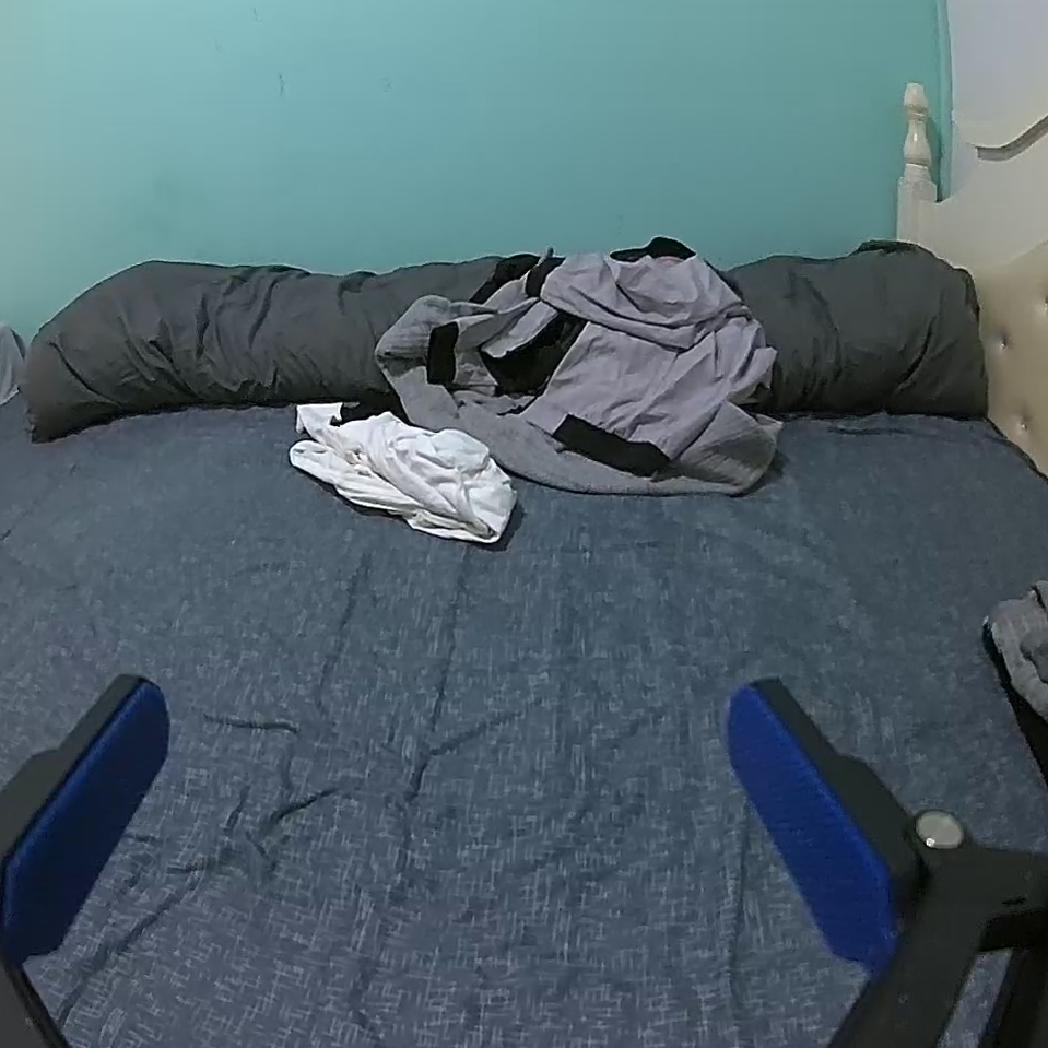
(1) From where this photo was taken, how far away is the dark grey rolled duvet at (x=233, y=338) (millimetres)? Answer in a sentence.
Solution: The distance between the lens and the dark grey rolled duvet at (x=233, y=338) is 1099 millimetres.
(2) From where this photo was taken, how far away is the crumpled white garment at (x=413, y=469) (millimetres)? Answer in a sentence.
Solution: The distance between the lens and the crumpled white garment at (x=413, y=469) is 795 millimetres.
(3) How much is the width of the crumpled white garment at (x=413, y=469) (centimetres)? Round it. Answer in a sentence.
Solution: Width-wise, the crumpled white garment at (x=413, y=469) comes in at 11 centimetres.
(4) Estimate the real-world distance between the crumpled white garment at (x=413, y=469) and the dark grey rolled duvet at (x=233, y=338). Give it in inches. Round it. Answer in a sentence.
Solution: The 3D distance between the crumpled white garment at (x=413, y=469) and the dark grey rolled duvet at (x=233, y=338) comes to 20 inches.
